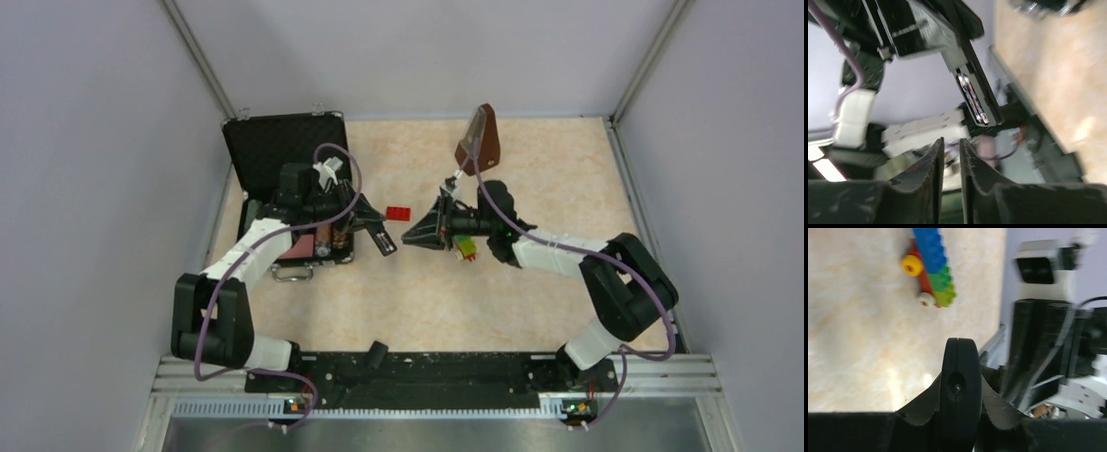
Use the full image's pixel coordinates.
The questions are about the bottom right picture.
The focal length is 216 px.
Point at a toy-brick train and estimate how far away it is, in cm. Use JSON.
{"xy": [931, 268], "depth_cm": 30.4}
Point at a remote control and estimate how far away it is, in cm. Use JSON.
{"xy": [960, 372], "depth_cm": 8.0}
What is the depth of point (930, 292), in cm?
34.5
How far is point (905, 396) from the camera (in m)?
0.387
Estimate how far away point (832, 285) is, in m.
0.224
